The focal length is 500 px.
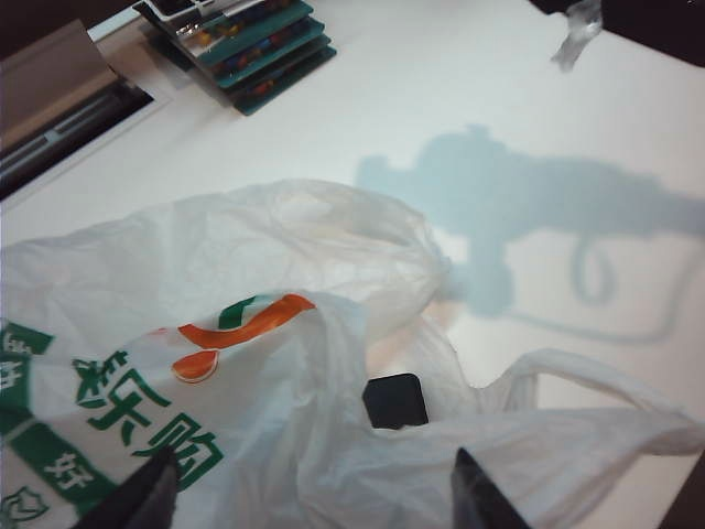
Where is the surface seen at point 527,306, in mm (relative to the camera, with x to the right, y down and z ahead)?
(123, 30, 372)

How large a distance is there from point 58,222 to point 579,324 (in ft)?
1.45

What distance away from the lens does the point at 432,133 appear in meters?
0.47

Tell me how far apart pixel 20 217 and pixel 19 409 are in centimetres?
33.4

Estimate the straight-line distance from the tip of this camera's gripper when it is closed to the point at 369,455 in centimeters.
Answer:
7.9

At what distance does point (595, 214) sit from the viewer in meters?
0.41

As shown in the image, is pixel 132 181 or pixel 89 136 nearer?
pixel 132 181

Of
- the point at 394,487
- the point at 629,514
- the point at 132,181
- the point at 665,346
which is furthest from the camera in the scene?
the point at 132,181

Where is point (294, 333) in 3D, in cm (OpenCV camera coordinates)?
(-2.8, 2.8, 20.6)

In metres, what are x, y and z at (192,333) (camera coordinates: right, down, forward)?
(-0.071, 0.028, 0.209)

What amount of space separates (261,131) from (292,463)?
37.7 centimetres

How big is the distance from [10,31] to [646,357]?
0.64 m

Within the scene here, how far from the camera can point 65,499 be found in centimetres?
20.2

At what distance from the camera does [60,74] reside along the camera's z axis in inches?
20.68

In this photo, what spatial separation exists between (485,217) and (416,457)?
0.928ft

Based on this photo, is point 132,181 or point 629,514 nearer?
point 629,514

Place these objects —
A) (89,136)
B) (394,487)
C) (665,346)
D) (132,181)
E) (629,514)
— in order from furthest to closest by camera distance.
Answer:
(89,136), (132,181), (665,346), (629,514), (394,487)

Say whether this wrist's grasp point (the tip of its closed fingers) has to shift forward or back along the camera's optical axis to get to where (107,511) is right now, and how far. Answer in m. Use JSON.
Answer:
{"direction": "back", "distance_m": 0.018}

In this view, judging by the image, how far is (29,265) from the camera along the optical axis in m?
0.29

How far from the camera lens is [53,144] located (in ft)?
1.65

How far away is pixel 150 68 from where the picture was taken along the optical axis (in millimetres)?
553

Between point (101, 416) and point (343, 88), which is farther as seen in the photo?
point (343, 88)

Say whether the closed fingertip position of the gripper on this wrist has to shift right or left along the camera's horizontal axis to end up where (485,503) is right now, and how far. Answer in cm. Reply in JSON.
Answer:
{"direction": "right", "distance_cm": 2.9}

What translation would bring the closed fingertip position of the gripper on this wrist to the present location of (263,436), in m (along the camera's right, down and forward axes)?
(-0.027, 0.026, 0.093)

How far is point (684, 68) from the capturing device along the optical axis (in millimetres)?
490

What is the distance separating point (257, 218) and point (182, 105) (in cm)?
23.7

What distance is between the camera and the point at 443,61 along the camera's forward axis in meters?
0.52
